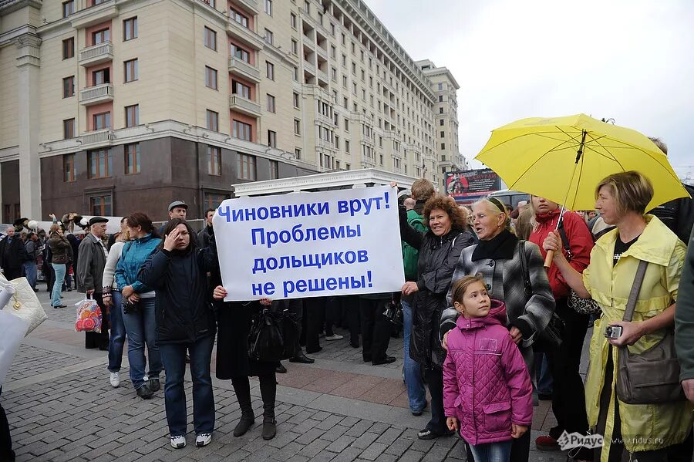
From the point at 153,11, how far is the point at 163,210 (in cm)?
1305

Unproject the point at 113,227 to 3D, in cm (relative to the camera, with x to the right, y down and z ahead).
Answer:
(-942, -12, 1720)

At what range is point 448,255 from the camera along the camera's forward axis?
3.54 meters

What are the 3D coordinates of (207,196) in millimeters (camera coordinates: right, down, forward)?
(-9904, -2456, 30141)

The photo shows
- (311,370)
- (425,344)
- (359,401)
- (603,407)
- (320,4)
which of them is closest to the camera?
(603,407)

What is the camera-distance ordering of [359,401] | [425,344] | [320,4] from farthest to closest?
1. [320,4]
2. [359,401]
3. [425,344]

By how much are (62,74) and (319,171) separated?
76.3ft

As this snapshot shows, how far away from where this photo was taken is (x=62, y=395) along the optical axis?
5.04 meters

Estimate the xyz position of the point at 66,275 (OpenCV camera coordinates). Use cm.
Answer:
(-1015, 162, 1543)

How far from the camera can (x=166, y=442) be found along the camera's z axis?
380 cm

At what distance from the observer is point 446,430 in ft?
11.9

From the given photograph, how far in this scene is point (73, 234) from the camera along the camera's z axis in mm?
14984

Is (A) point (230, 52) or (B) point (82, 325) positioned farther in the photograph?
(A) point (230, 52)

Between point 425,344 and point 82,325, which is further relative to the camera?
point 82,325

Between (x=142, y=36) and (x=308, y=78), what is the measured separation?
21005 mm

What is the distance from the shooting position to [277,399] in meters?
4.66

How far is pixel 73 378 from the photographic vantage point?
5.66m

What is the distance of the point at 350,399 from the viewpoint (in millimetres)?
4562

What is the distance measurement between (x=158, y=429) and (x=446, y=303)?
2.98 meters

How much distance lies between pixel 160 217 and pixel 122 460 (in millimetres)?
26427

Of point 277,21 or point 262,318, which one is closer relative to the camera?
point 262,318

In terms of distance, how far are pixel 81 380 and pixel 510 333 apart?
216 inches

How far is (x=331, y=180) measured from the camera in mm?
14281
